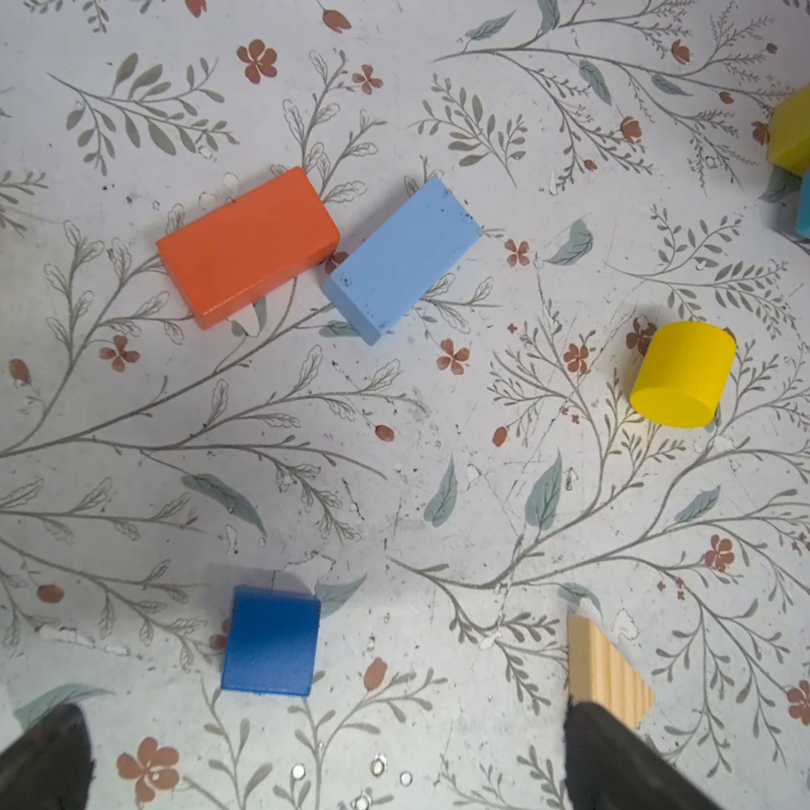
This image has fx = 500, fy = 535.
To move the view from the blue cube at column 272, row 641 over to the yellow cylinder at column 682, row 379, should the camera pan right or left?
Right.
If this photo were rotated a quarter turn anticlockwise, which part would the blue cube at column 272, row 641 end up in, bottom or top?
Bottom.
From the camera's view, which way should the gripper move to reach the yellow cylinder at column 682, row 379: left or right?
Right.
